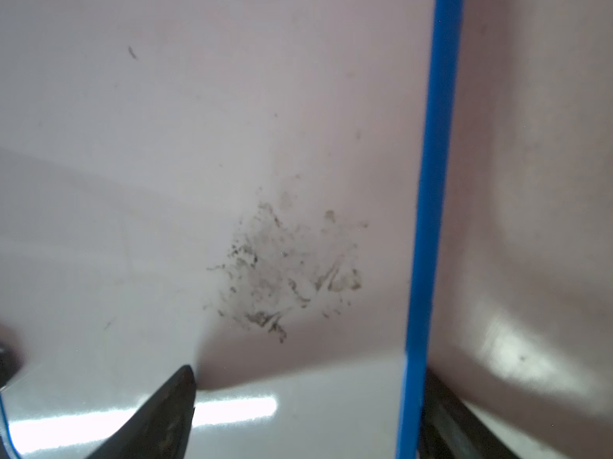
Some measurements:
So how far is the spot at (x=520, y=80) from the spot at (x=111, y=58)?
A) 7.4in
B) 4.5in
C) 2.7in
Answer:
B
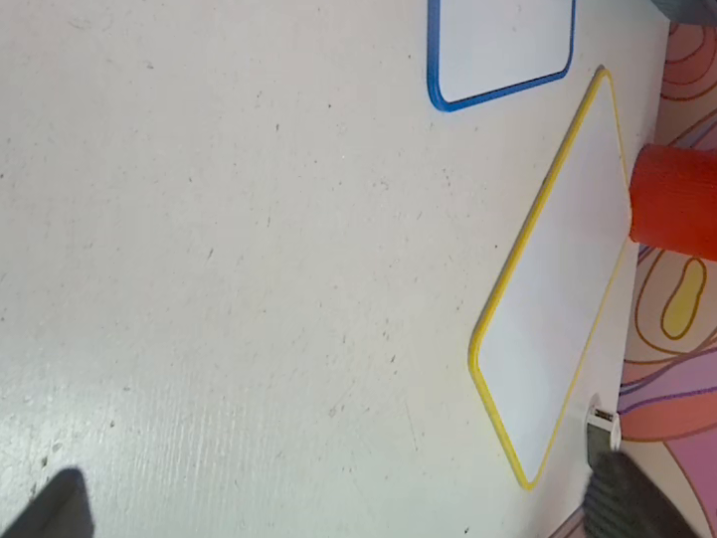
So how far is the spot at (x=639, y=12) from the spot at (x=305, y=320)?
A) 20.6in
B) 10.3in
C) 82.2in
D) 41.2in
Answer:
A
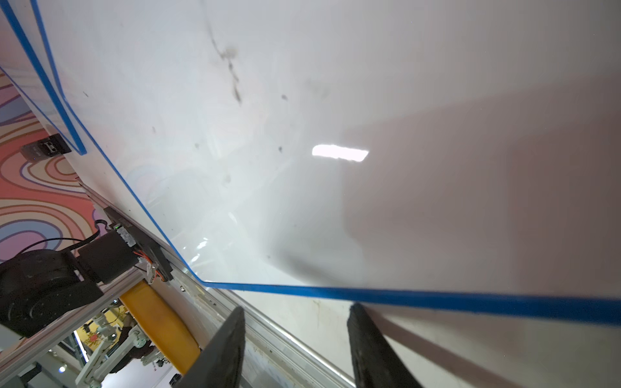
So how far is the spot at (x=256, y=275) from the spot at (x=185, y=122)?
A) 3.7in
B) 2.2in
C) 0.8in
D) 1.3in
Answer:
A
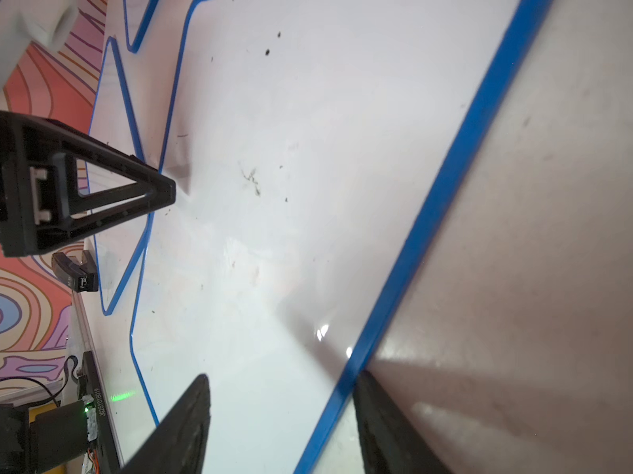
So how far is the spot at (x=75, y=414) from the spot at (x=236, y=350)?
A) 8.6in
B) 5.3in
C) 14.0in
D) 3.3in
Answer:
C
